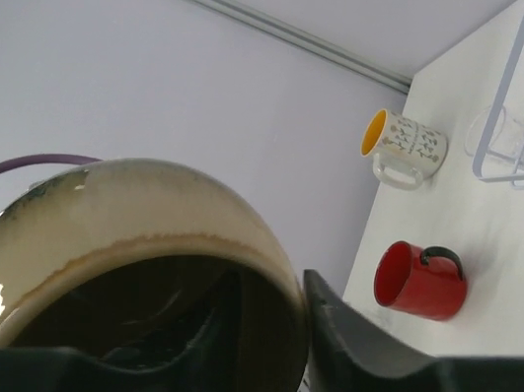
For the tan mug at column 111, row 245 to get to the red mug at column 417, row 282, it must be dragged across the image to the right.
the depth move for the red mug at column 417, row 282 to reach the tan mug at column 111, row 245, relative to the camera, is closer
